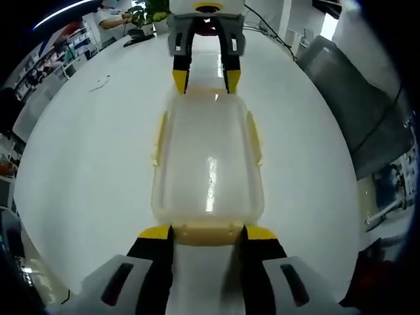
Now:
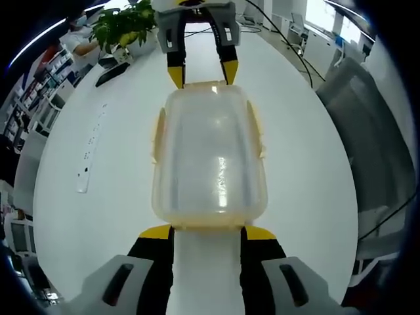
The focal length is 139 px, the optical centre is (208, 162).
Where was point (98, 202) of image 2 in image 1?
[112, 87]
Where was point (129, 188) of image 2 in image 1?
[145, 75]
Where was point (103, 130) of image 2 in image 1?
[130, 59]
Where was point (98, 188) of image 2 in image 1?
[116, 81]
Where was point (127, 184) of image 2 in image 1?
[144, 73]
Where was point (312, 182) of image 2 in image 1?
[282, 85]
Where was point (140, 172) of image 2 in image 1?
[157, 68]
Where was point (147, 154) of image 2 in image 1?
[164, 62]
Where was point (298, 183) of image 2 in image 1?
[270, 81]
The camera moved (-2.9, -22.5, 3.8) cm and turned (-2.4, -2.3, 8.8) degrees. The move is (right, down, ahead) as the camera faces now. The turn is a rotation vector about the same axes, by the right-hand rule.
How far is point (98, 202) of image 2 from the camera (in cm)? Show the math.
Same point in image 1: (112, 87)
Lens distortion: too large to triangulate
Depth ≈ 19.6 cm
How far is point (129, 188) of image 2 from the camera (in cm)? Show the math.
Same point in image 1: (145, 75)
Lens distortion: too large to triangulate
Depth ≈ 20.2 cm
